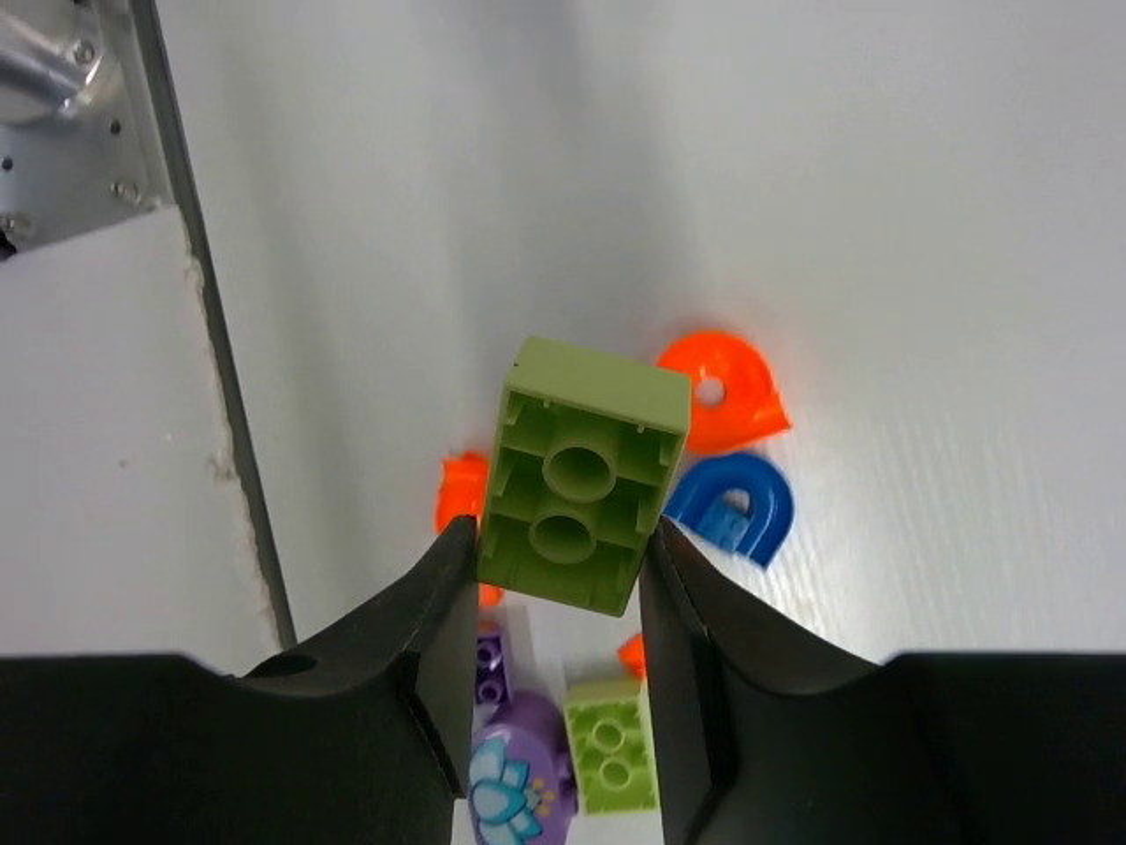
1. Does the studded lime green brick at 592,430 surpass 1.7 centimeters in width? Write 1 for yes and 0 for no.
1
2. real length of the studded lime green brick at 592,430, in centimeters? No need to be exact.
about 5 centimeters
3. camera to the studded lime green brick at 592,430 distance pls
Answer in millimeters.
about 116 millimeters
